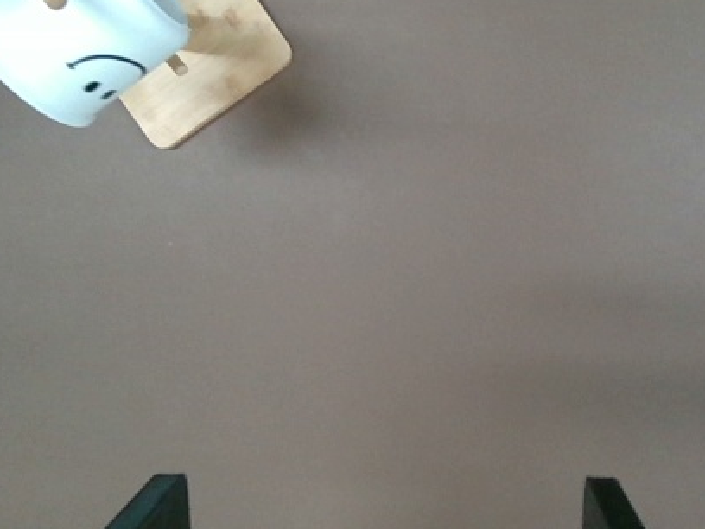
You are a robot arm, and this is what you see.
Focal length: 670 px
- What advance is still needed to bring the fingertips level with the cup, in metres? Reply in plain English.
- Still 0.203 m.
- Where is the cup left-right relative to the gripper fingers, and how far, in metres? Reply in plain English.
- 0.182 m to the left, approximately.
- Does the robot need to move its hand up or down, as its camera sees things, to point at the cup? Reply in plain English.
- Go up to aim at the cup.
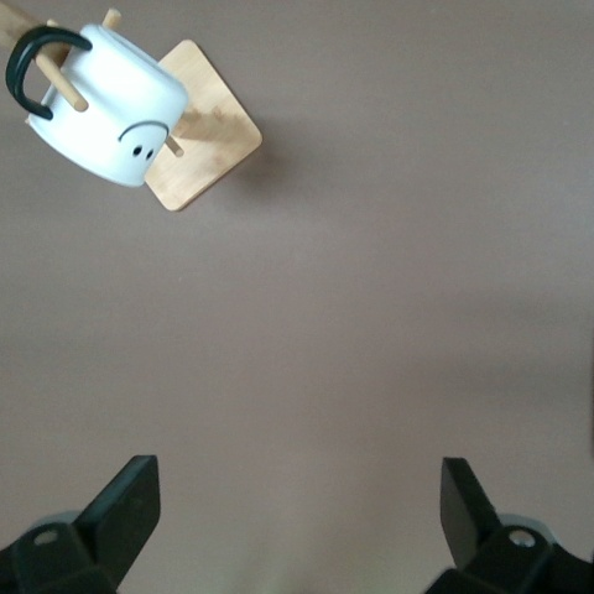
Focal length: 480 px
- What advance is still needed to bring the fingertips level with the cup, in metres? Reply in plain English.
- Still 0.198 m.
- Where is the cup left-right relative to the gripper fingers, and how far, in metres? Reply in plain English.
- 0.149 m to the left, approximately.
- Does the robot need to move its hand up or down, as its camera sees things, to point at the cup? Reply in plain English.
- Go up to aim at the cup.
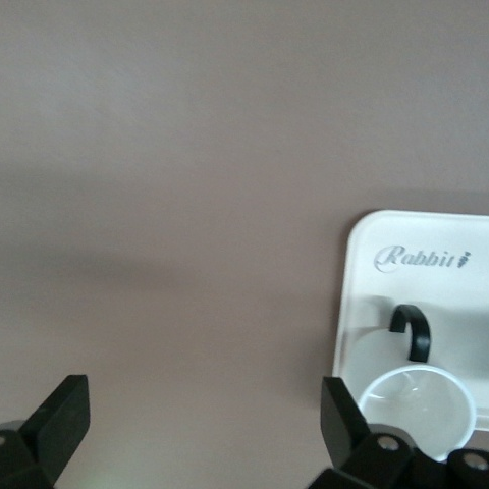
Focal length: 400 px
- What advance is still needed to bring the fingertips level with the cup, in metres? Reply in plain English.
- Still 0.238 m.
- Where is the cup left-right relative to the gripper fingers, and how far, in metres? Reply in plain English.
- 0.204 m to the right, approximately.
